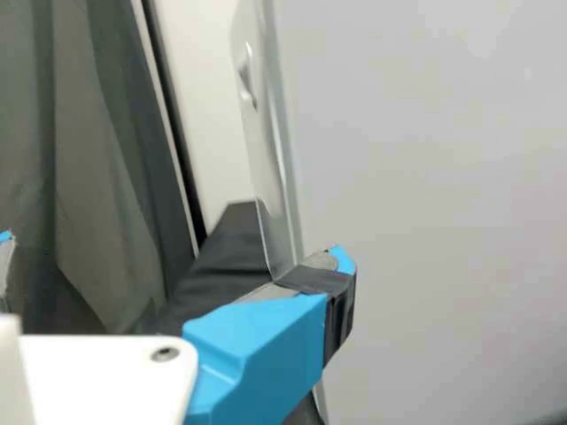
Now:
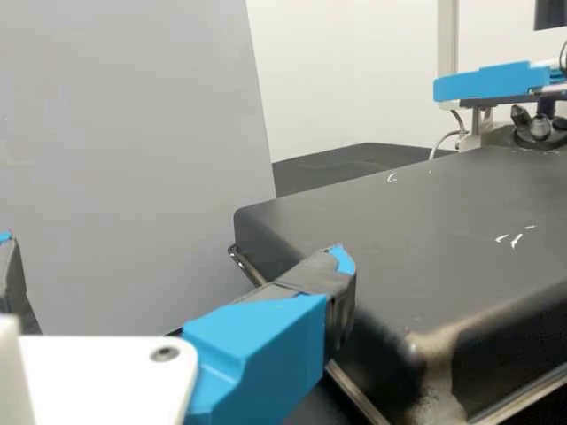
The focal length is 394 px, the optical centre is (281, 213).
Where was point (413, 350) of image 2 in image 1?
out of view
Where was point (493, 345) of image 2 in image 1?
out of view
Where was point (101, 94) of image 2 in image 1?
[471, 89]
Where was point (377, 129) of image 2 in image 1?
out of view
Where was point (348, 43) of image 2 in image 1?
out of view
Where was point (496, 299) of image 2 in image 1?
out of view
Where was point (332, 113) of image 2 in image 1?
out of view
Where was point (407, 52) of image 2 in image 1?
out of view
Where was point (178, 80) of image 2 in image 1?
out of view
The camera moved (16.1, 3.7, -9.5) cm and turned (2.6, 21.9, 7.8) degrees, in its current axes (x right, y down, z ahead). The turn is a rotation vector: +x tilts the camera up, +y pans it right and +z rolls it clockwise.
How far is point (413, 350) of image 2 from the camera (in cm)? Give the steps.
In image 1: out of view, so can't triangulate
Estimated depth: about 17.3 cm
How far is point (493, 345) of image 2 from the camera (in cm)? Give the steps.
In image 1: out of view, so can't triangulate
Estimated depth: about 18.4 cm
